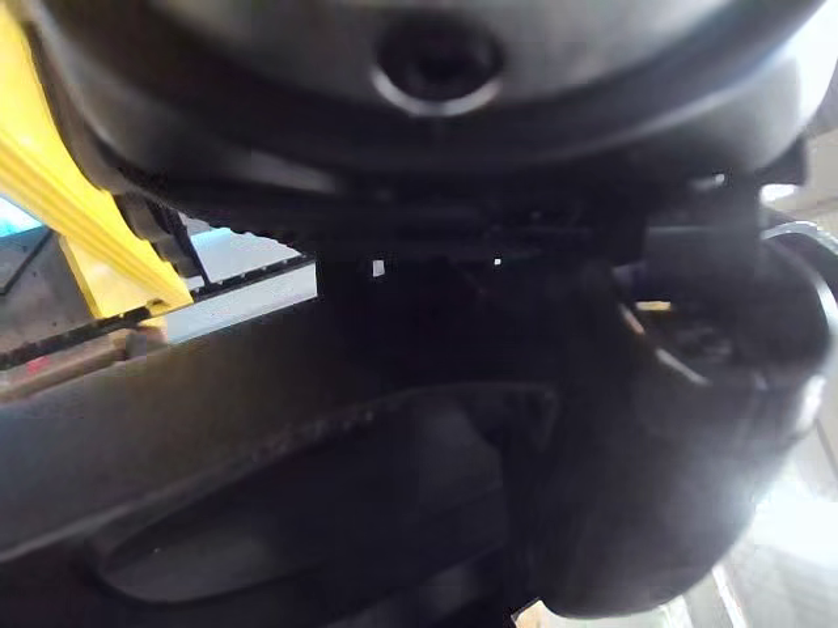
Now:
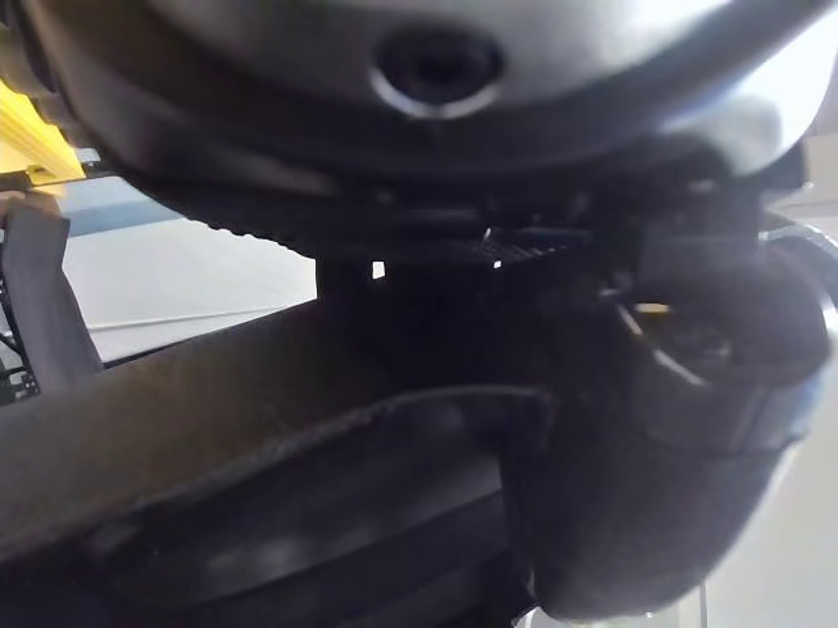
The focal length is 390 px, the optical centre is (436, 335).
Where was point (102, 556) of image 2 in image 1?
on the gripper
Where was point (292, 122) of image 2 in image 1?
on the gripper
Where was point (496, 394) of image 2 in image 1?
on the gripper
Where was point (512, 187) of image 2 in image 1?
on the gripper
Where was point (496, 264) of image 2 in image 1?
on the gripper
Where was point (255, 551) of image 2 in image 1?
on the gripper
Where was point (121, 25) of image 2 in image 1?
on the gripper
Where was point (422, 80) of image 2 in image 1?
on the gripper
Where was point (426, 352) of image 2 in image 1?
on the gripper
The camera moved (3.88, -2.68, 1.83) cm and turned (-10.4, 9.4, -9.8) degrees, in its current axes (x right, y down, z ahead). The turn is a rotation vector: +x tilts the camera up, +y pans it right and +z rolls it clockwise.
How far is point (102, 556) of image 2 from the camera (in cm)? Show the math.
Match in image 1: it moves with the camera, so can't triangulate
Estimated depth ≈ 6.2 cm
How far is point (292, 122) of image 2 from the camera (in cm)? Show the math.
Match in image 1: it moves with the camera, so can't triangulate
Estimated depth ≈ 4.1 cm
